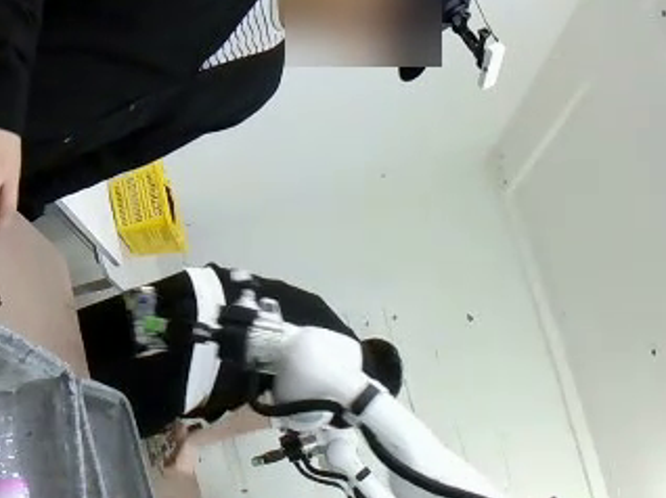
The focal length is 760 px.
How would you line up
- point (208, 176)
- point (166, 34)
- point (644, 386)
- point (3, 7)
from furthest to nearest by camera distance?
point (208, 176)
point (644, 386)
point (166, 34)
point (3, 7)

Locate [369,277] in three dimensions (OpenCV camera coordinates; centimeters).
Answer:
(19.3, 14.6, 397.5)

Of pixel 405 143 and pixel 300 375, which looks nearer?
pixel 300 375

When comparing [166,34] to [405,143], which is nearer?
[166,34]

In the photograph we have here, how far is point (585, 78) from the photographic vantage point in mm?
2858

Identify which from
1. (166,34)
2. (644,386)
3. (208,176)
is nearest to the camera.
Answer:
(166,34)

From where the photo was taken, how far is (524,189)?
373.2 cm

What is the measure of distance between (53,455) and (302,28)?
2.022 ft

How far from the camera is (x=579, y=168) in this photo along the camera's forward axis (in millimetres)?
3124

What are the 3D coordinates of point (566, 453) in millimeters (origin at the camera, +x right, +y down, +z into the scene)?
(1192, 1008, 3624)

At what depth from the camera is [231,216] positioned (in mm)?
4058

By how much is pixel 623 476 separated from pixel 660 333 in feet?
2.916

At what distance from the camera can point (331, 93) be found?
3349 mm

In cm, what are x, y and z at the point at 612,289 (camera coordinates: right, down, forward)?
(117.9, 15.1, 305.7)

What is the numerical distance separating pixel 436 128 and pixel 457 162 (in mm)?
388

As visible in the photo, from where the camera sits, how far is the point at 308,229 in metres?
4.048

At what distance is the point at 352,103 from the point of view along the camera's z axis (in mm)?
3433

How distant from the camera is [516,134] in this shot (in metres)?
3.684

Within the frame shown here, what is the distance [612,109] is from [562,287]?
1.091m

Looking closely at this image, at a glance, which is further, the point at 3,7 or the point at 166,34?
the point at 166,34

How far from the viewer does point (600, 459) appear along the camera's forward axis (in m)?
3.470

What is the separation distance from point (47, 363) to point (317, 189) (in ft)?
11.311

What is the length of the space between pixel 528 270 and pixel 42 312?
3.237 meters
